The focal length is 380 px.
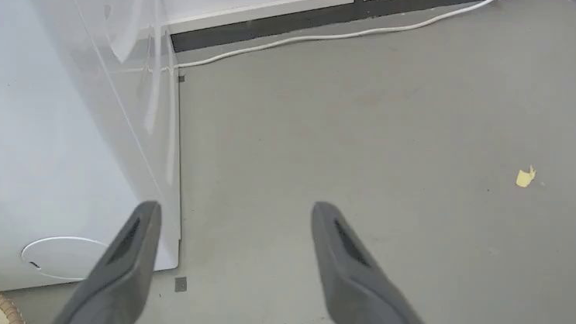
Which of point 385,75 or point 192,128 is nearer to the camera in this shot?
point 192,128

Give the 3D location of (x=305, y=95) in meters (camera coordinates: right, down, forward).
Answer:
(0.030, -0.122, 0.726)

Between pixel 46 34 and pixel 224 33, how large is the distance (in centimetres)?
64.2

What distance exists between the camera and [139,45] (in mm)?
459

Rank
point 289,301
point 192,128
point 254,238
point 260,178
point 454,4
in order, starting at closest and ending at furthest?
point 289,301 < point 254,238 < point 260,178 < point 192,128 < point 454,4

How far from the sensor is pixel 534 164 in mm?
622

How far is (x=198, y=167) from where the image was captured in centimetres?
62.2

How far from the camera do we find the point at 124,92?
1.140 ft

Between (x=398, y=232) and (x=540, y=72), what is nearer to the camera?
(x=398, y=232)

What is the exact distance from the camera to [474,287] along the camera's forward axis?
0.499m

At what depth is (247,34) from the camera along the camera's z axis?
83.3 cm

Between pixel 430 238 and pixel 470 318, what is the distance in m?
0.111

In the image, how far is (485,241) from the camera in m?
0.540

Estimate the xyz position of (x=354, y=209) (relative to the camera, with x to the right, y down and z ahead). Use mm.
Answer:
(94, 69, 570)

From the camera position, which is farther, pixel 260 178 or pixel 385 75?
pixel 385 75

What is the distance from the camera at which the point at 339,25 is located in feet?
2.787

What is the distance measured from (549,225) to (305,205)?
323 mm

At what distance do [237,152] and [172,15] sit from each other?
352 mm

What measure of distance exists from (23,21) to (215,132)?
468 mm

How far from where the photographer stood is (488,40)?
813mm

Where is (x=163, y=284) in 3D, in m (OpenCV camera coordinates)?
(-0.167, 0.166, 0.489)

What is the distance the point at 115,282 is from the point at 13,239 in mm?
383

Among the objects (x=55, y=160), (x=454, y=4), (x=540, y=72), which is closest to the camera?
(x=55, y=160)
